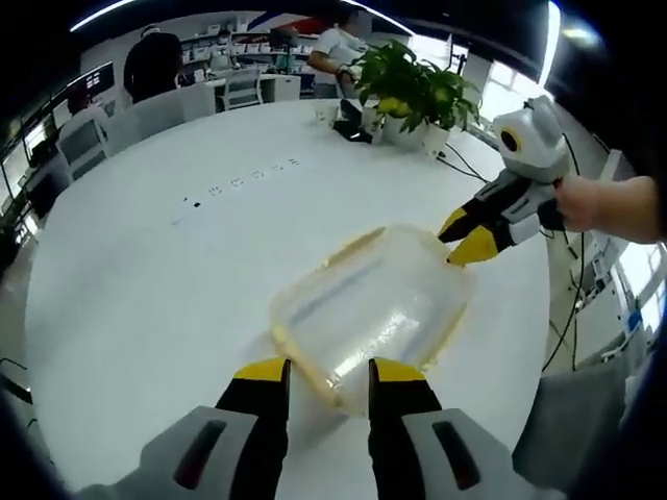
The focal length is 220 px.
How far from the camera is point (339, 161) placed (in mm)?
441

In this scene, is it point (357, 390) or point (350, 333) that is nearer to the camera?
point (357, 390)

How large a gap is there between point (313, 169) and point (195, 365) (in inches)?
14.86

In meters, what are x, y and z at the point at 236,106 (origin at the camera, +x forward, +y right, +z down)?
(2.108, -1.180, -1.895)

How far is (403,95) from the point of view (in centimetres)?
42.3

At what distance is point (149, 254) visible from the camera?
0.229 meters

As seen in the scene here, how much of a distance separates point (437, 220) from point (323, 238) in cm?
21.9

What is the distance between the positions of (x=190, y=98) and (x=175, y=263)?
786mm

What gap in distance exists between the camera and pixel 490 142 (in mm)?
2167

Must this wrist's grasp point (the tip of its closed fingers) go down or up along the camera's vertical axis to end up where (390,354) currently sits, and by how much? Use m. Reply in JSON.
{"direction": "down", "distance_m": 0.047}

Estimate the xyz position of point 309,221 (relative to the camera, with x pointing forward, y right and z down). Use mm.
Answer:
(307, -30, -51)

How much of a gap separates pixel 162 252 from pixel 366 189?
1.150ft

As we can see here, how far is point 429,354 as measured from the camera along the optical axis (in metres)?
0.205

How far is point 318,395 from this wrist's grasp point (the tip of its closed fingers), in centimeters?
8.6

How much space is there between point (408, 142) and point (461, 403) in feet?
2.065

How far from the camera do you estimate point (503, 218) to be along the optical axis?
0.150 m

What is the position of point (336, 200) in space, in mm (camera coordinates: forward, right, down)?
(349, 10, -92)

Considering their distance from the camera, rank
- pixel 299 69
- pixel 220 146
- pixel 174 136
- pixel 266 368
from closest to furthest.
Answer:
pixel 266 368 → pixel 220 146 → pixel 174 136 → pixel 299 69

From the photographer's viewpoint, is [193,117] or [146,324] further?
[193,117]

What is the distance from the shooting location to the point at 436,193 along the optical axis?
1.415 ft

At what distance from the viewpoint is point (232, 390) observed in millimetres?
72

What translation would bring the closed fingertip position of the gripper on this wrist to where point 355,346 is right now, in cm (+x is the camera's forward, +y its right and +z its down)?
(7.9, 2.8, 3.7)

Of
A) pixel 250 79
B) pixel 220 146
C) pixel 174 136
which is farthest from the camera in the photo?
pixel 250 79

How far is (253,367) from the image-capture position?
0.094 meters

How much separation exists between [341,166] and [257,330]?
1.183ft

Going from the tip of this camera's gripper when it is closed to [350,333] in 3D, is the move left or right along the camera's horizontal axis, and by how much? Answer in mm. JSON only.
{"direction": "right", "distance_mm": 23}

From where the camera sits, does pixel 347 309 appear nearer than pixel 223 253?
Yes
